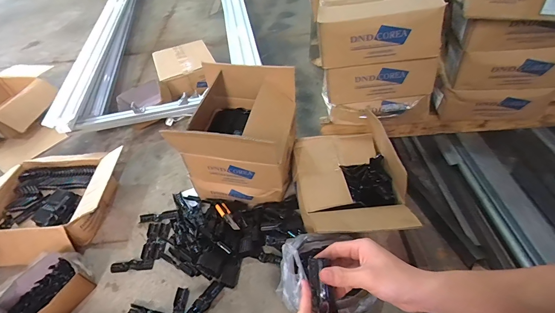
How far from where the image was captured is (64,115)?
4.052 feet

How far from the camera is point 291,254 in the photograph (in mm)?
830

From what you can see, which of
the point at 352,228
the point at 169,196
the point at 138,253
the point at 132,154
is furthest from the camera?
the point at 132,154

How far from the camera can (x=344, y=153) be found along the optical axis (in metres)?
1.061

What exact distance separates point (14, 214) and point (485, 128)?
165.4 centimetres

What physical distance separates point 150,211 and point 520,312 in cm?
104.6

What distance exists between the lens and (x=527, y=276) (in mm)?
376

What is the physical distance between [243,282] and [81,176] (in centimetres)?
70.7

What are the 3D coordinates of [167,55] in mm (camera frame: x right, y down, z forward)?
(-546, -500, 1562)

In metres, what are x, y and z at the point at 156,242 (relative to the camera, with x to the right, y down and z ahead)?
(-0.396, 0.281, 1.032)

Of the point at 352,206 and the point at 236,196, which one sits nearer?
the point at 352,206

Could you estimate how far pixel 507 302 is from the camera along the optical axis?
1.225 ft

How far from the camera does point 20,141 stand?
1.464m

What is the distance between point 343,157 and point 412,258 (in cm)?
36.6

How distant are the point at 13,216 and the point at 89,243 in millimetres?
275

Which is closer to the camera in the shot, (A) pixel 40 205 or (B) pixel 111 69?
(A) pixel 40 205

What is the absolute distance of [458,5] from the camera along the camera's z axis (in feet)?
2.838

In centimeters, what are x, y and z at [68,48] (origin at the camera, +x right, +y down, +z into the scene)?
(-138.3, -70.9, 207.6)

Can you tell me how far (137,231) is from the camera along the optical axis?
1067 mm

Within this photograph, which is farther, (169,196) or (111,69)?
(111,69)

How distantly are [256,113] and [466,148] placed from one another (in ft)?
2.491

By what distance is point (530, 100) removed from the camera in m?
0.969

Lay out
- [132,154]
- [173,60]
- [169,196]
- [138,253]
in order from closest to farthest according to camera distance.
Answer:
1. [138,253]
2. [169,196]
3. [132,154]
4. [173,60]
